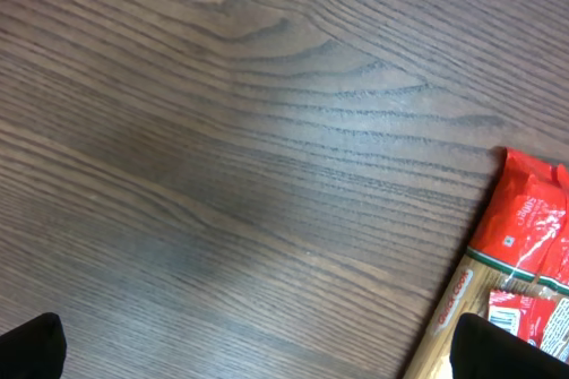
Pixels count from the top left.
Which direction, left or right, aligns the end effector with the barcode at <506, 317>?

Right.

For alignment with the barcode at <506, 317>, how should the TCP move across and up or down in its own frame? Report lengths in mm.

Right by 150 mm, down by 81 mm.

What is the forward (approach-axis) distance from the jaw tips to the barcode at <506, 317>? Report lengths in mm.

92 mm.

